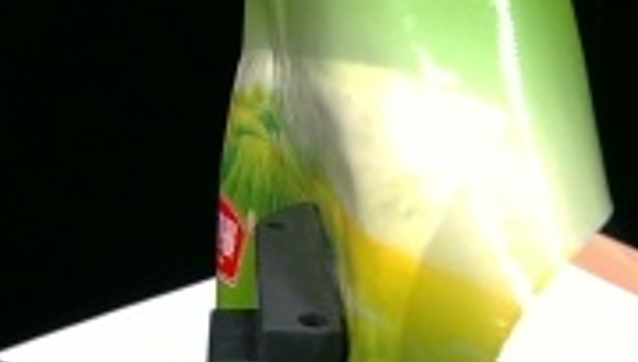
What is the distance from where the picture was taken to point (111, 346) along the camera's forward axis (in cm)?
45.2

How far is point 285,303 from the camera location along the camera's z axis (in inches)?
3.34

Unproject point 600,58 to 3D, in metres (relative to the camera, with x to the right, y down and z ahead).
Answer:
(0.488, -0.210, 1.409)

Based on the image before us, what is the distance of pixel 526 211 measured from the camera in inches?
2.63

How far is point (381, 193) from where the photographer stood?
73 mm

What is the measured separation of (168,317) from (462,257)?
432mm

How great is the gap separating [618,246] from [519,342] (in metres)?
0.157

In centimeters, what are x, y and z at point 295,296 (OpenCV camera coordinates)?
(-0.3, 1.3, 8.7)

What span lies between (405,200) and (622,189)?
4.897 feet

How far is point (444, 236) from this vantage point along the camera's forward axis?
0.069 meters

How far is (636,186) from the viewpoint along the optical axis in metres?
1.436

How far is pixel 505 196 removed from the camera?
0.222ft

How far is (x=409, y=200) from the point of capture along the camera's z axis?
2.82 inches

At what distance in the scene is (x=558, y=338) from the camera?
1.443 feet

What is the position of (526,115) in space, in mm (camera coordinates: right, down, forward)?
(18, -6, 70)
